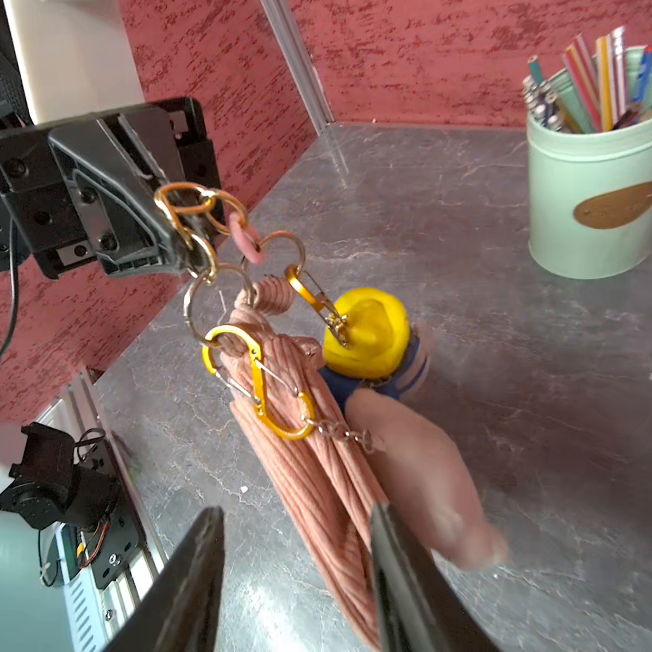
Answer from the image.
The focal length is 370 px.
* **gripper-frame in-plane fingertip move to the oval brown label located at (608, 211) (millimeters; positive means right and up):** (+264, +26)
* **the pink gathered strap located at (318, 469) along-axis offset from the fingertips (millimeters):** 47
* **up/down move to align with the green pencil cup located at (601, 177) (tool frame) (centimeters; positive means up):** +5.2
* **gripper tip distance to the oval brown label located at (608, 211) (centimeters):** 36.7
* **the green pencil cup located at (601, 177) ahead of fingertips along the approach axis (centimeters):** 24.6
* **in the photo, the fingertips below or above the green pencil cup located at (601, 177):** below
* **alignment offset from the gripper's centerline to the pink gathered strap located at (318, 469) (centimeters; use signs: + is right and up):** (+1.0, -3.2)
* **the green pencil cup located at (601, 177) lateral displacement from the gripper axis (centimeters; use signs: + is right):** +24.3
